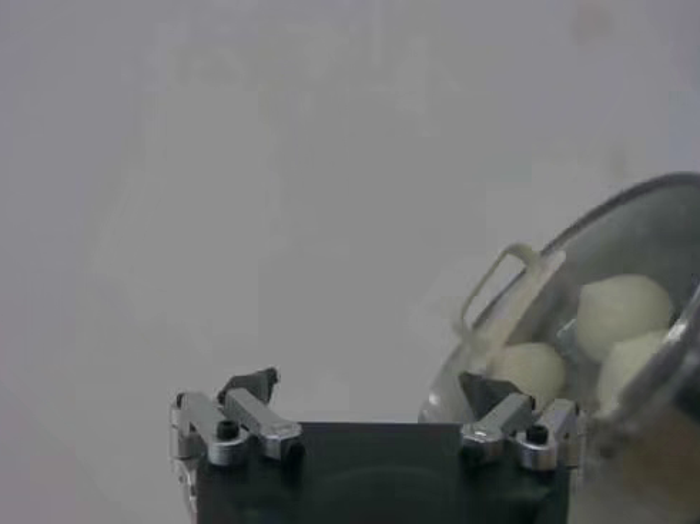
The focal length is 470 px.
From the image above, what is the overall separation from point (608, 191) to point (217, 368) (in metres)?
0.610

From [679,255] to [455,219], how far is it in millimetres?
301

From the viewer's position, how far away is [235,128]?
666mm

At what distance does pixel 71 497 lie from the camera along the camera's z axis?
2.070 ft

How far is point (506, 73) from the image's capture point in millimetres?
671

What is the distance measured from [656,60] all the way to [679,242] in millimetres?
444

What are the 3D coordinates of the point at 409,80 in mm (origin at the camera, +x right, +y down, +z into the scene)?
(86, -259, 670)

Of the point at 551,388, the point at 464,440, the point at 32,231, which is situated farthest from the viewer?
the point at 32,231

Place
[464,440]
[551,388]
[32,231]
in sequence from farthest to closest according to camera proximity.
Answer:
[32,231] → [551,388] → [464,440]

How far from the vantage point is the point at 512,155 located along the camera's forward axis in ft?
2.189

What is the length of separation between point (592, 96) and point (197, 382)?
27.34 inches

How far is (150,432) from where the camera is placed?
2.097 ft

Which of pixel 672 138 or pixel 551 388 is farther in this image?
pixel 672 138

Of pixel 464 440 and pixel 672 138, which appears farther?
pixel 672 138

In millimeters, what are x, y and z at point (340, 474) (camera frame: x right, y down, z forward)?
(-3, 66, 144)

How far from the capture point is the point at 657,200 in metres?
0.388

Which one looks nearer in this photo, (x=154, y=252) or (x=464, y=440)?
(x=464, y=440)

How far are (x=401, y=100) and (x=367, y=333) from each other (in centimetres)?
33.4

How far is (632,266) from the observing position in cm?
43.4

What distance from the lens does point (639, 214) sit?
411 millimetres

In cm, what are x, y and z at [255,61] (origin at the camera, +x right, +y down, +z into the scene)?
(-13.5, -28.6, 67.1)

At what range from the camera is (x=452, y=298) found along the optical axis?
0.658 metres

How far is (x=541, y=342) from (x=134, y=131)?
595mm
